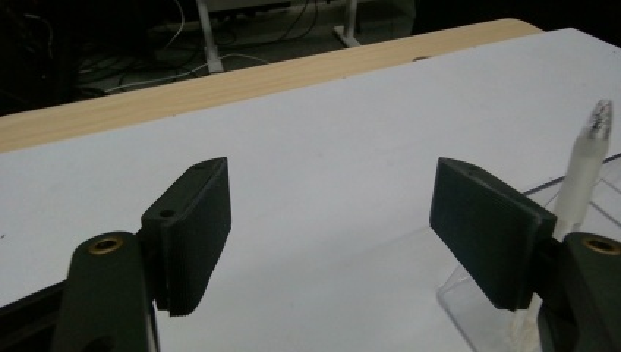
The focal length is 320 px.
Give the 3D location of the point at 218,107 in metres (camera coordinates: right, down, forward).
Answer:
(-0.100, -0.075, 0.347)

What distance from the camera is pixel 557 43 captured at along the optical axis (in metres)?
0.455

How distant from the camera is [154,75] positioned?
151.4 cm

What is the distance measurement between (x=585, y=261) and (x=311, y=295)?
173mm

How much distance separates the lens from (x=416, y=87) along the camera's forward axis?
14.77 inches

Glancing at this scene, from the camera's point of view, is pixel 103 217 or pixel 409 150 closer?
pixel 103 217

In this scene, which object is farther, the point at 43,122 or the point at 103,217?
the point at 43,122

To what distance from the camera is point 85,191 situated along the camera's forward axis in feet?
0.881

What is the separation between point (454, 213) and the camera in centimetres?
9.8

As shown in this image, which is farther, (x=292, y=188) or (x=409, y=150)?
(x=409, y=150)

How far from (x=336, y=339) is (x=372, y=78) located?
0.975 ft

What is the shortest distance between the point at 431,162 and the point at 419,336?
15.6 cm

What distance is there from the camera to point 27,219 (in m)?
0.250

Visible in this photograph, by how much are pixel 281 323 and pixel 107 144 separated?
24.1 centimetres

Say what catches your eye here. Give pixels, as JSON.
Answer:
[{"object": "pen", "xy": [586, 156]}]

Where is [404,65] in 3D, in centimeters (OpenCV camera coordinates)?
(12.1, -14.3, 40.8)

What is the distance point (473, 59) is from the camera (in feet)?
1.378

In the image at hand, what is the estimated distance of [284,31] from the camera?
1859 mm
